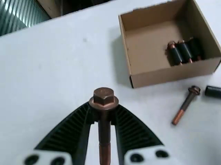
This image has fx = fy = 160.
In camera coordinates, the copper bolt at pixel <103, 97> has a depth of 11.2 centimeters.
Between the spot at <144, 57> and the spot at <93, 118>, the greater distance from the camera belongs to the spot at <144, 57>.
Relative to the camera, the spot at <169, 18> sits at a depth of 34.5 centimeters.
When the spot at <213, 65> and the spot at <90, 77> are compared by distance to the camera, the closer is the spot at <213, 65>.
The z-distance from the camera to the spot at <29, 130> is 32.9 centimeters.
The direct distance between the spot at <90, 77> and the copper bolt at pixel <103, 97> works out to 24.5 centimeters.
